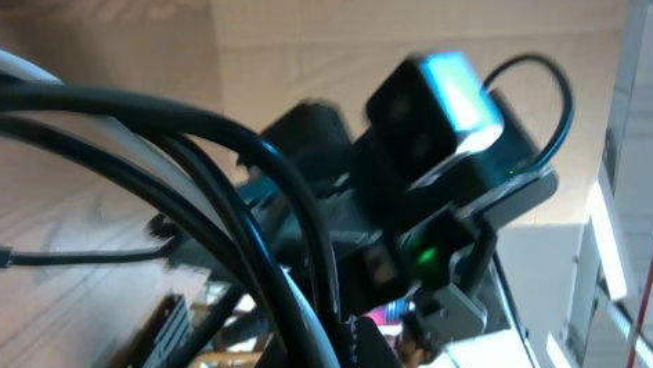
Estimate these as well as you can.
> Pixel column 220, row 46 is how far from the camera (centimetres)? Answer in JSON.
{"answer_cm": 88}
> Pixel column 123, row 212 is how far from the camera (centimetres)? Answer in JSON.
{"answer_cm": 55}
> Pixel column 235, row 14 is how far from the camera (centimetres)? Answer in JSON.
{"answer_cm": 86}
> Pixel column 652, row 183 is how far from the camera (centimetres)? Answer in JSON.
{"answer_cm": 310}
> Pixel column 172, row 331 is how far from the camera (centimetres)? Answer in JSON.
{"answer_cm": 63}
> Pixel column 529, row 253 is how far from the camera (centimetres)? Answer in JSON.
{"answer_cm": 371}
> Any idea how far pixel column 652, row 183 is from pixel column 172, row 331 (centimetres)? Answer in JSON.
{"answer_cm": 352}
> Tell me the distance from the camera to pixel column 612, row 205. In centimetres, please. Answer in JSON.
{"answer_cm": 316}
